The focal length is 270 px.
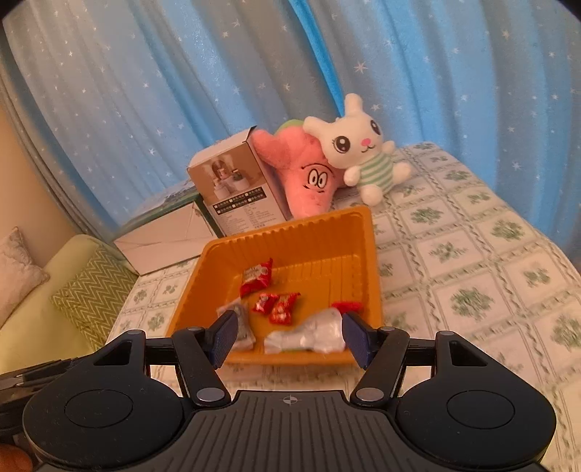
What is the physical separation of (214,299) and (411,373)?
30.2 centimetres

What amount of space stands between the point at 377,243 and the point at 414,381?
219mm

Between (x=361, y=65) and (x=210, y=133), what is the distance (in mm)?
522

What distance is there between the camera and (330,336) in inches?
10.57

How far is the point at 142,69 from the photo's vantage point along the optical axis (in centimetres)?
61.4

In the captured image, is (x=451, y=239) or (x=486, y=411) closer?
(x=486, y=411)

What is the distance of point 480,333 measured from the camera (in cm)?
22.9

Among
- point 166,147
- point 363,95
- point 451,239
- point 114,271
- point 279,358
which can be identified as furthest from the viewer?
point 114,271

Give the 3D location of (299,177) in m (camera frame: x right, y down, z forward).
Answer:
(0.017, -0.134, 0.484)

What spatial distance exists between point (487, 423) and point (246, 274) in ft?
1.26

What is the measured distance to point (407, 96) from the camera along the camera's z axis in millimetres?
516

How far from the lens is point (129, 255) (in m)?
0.58

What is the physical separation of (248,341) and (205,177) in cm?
31.6

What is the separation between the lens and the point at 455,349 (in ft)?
0.24

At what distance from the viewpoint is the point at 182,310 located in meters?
0.35

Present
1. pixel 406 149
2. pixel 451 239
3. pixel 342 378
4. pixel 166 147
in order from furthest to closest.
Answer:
pixel 166 147 → pixel 406 149 → pixel 451 239 → pixel 342 378

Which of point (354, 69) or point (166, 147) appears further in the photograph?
point (166, 147)

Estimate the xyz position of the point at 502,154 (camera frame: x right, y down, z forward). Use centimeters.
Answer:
(60.0, -27.4, 55.5)

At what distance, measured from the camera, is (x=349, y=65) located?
1.610 ft

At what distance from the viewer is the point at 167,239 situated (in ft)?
1.81

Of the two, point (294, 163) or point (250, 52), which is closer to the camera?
point (294, 163)

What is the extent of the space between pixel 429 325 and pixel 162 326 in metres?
0.43

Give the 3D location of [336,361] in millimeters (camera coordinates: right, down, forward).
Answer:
(41, 96, 223)
